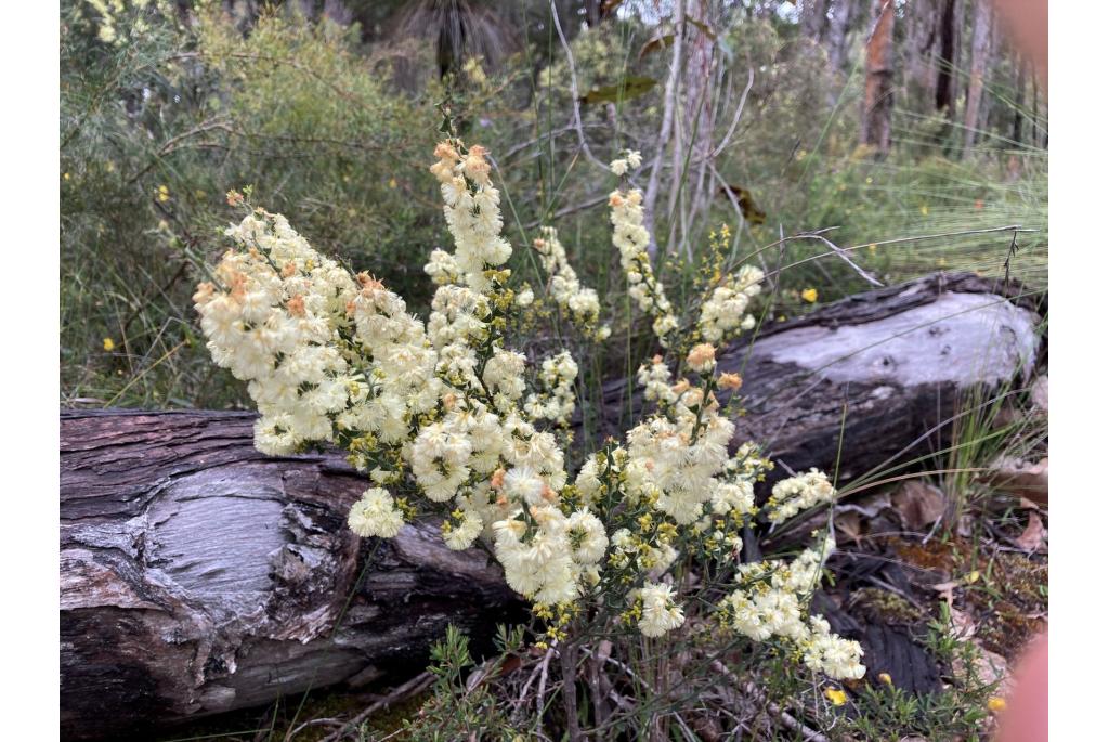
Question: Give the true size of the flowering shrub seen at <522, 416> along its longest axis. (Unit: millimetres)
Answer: Roughly 500 millimetres.

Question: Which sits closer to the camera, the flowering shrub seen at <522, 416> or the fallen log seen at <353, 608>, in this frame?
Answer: Pretty sure it's the flowering shrub.

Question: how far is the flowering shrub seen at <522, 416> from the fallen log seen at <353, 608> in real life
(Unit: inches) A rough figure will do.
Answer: approx 10 inches

